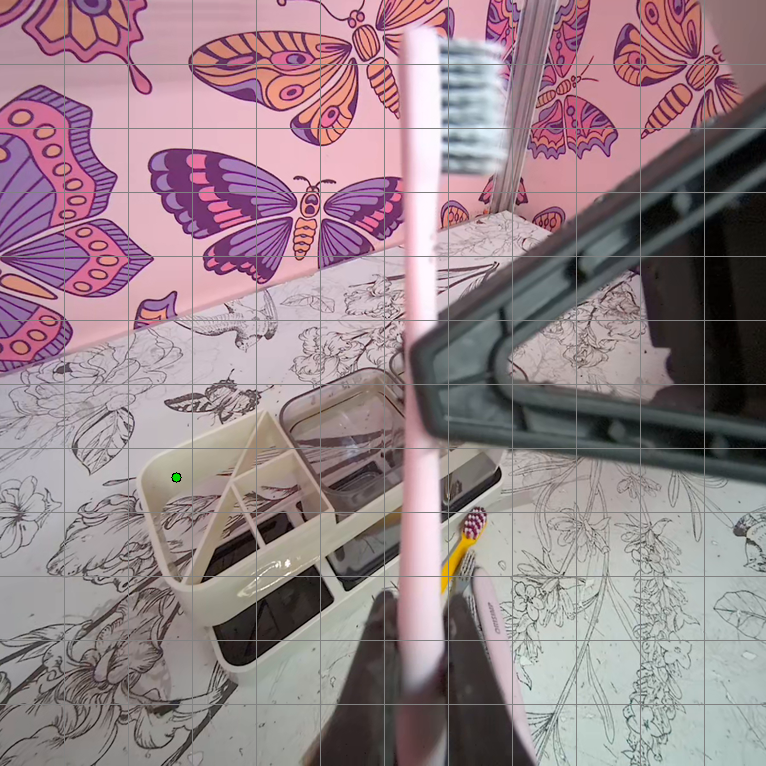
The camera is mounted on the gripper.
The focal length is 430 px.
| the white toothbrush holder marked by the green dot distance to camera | 22.7cm. |
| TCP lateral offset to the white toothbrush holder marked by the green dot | Left by 13.0cm. |
